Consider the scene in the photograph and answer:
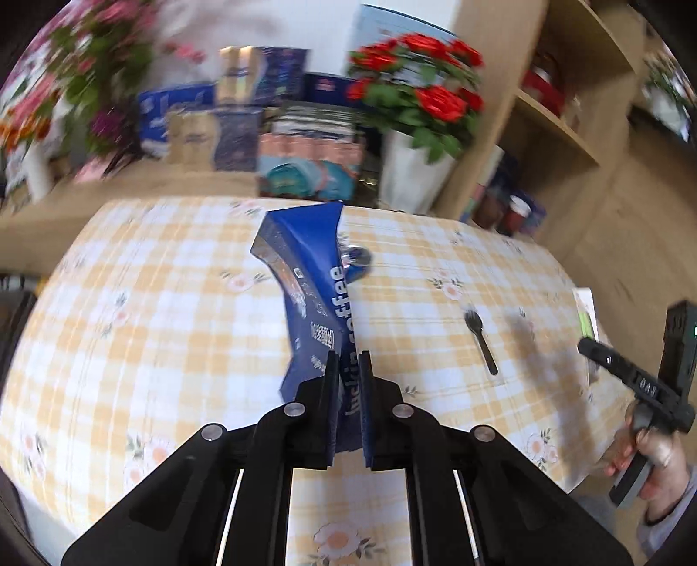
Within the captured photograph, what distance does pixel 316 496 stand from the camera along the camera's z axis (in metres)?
0.18

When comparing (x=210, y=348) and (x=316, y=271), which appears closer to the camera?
(x=316, y=271)

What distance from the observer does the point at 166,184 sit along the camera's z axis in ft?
1.65

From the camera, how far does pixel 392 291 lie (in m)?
0.37

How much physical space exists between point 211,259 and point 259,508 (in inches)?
13.97

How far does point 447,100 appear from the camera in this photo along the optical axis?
333 millimetres

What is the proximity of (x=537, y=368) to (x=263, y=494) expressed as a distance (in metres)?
0.43

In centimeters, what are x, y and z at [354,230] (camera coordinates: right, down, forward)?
(1.3, -10.1, 45.4)

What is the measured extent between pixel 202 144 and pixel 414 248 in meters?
0.55

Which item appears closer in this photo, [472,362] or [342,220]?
[472,362]

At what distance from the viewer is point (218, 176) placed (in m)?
0.56

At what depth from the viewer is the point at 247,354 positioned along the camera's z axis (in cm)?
26.1

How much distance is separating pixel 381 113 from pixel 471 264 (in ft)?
1.13

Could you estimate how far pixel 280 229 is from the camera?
134mm

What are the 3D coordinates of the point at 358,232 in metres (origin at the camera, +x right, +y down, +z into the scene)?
(0.020, -0.098, 0.453)

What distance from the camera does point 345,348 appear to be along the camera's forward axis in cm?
11.4

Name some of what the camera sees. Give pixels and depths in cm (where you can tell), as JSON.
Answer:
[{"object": "desk", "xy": [153, 314], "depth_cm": 25.8}, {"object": "blue coffee box", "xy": [312, 296]}]
